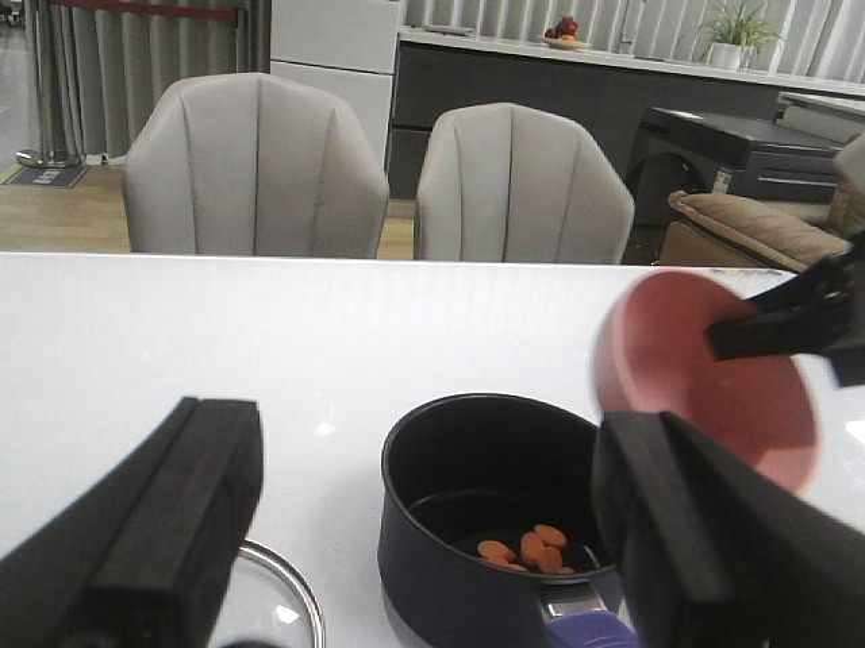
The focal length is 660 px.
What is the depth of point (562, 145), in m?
1.413
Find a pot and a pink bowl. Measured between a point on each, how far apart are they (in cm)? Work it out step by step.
Pot: at (479, 466), depth ≈ 50.4 cm
Pink bowl: at (656, 365), depth ≈ 40.0 cm
Gap in the image plane ≈ 13.3 cm
Depth gap = 50.4 - 40.0 = 10.4 cm
Distance = sqrt(gap in the image plane^2 + depth gap^2) = sqrt(13.3^2 + 10.4^2) = 16.9 cm
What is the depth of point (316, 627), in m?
0.388
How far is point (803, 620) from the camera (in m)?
0.068
